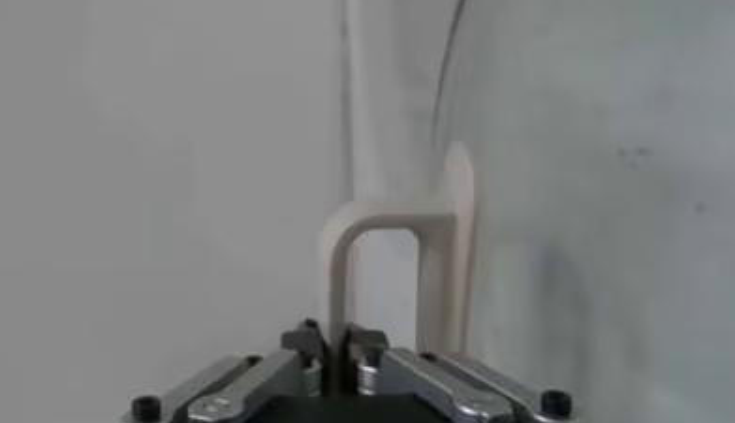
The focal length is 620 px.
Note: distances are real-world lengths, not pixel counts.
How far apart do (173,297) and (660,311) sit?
570 millimetres

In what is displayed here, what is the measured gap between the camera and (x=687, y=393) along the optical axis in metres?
0.17

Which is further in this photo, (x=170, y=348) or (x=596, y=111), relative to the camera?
(x=170, y=348)

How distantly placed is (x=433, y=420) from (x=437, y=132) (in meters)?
0.22

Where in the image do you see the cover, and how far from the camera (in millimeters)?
[688,179], 166 millimeters

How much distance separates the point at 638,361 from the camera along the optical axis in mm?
194

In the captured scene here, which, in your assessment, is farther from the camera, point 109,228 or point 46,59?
point 109,228

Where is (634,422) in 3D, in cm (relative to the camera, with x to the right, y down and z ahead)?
(8.0, 6.4, 20.0)

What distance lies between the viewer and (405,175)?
0.45m

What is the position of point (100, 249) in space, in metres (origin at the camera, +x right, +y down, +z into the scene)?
(-0.286, 0.040, 0.636)

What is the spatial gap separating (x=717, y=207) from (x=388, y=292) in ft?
1.29

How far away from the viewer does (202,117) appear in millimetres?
629

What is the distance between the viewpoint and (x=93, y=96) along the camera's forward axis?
600mm

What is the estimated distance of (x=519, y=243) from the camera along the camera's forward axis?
0.27m

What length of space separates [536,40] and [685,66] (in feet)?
0.26

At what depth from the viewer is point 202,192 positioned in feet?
2.12

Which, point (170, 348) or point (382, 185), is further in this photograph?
point (170, 348)

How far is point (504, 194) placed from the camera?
27.6cm
